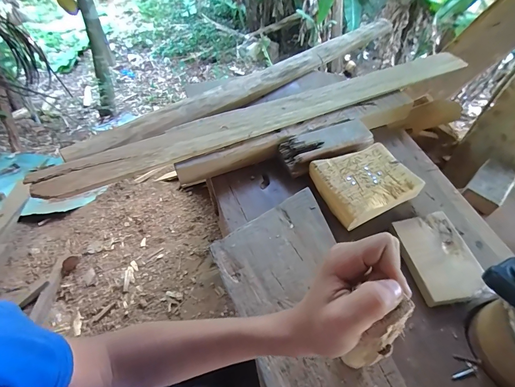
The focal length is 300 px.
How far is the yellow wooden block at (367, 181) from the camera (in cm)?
45.3
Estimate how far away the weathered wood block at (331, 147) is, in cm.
50.1
